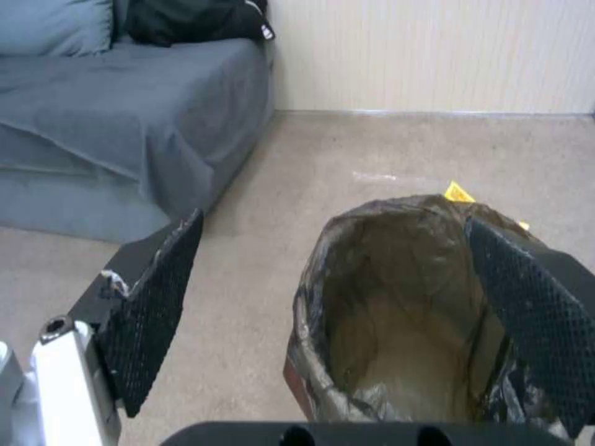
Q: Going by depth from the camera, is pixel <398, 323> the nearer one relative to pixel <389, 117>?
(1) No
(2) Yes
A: (2) Yes
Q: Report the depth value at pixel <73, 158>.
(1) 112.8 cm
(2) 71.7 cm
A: (2) 71.7 cm
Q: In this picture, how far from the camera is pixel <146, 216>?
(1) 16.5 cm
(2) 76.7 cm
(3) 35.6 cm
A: (2) 76.7 cm
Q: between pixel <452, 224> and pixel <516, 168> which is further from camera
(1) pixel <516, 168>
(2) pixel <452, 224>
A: (1) pixel <516, 168>
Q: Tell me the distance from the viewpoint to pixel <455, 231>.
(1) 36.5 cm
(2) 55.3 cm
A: (1) 36.5 cm
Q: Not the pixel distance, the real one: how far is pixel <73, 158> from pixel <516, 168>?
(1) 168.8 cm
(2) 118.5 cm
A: (2) 118.5 cm
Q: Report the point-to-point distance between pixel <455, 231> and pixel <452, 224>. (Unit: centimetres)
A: 0.8 cm
